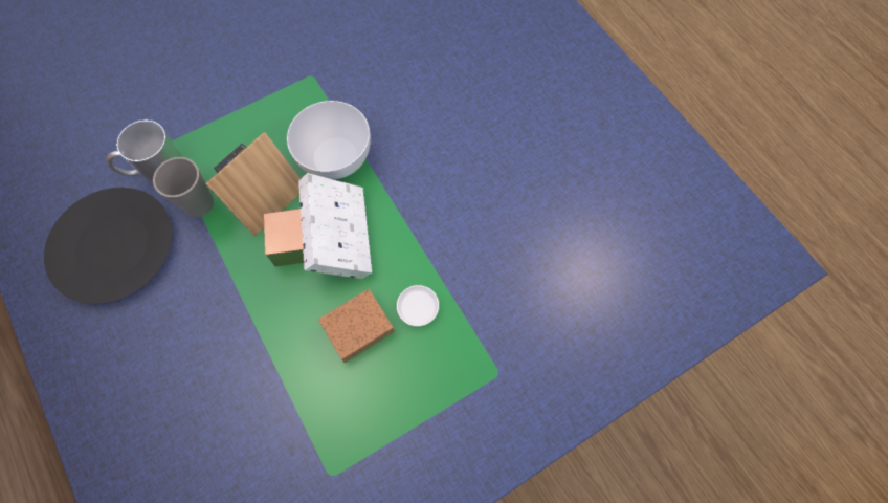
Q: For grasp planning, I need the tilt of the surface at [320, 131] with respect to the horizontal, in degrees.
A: 52
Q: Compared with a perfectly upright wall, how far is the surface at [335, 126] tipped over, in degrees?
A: 35
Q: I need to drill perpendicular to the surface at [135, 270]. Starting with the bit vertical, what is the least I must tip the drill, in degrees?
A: 16
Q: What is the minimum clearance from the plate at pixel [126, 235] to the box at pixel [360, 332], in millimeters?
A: 278
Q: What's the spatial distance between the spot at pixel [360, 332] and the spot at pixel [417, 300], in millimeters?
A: 105
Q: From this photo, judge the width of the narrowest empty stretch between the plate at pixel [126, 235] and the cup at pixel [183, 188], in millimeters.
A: 24
